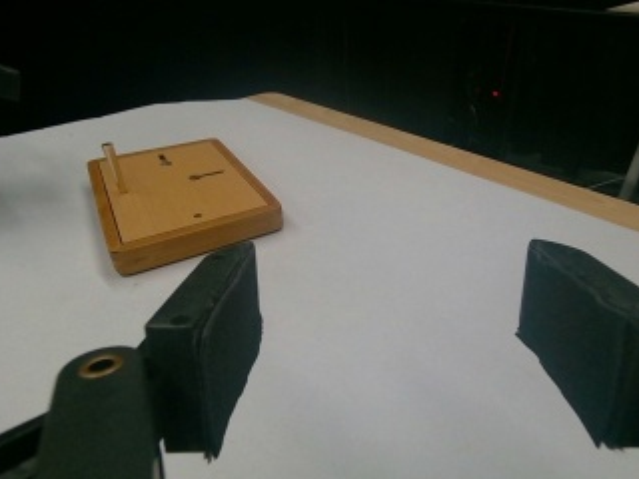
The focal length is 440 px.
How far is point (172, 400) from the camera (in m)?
0.067
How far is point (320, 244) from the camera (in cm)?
31.9
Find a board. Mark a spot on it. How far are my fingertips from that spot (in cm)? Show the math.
Where the fingertips would meet: pixel (387, 264), depth ~ 11.2 cm
Board: pixel (180, 200), depth ~ 34.1 cm
Forward = object depth - fingertip depth = 34.1 - 11.2 = 22.9 cm
Right of the fingertips ~ -14.4 cm
Down from the fingertips ~ -3.7 cm
Distance = sqrt(forward**2 + right**2 + down**2) = sqrt(22.9**2 + (-14.4)**2 + (-3.7)**2) = 27.3 cm
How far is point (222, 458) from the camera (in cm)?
18.5
